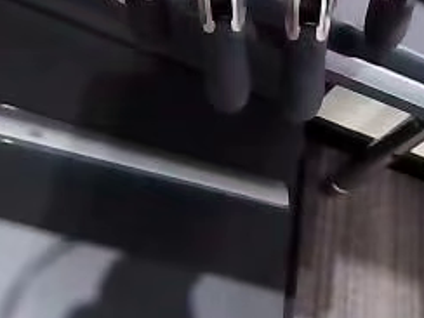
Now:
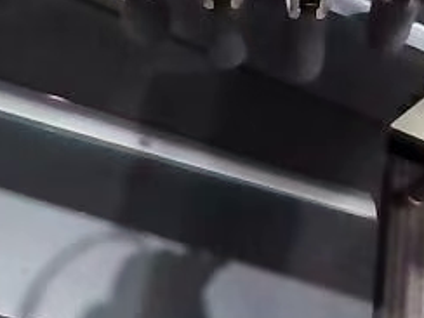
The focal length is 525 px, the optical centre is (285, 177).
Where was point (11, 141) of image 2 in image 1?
out of view
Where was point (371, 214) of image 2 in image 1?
[284, 203]
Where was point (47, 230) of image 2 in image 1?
out of view
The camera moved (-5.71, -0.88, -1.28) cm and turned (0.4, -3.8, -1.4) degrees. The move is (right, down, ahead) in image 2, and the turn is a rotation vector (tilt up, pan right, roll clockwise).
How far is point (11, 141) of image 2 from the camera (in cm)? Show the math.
Same point in image 1: out of view, so can't triangulate
Depth ≈ 46.9 cm
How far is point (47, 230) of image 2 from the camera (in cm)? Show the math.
Same point in image 1: out of view, so can't triangulate
Depth ≈ 45.3 cm
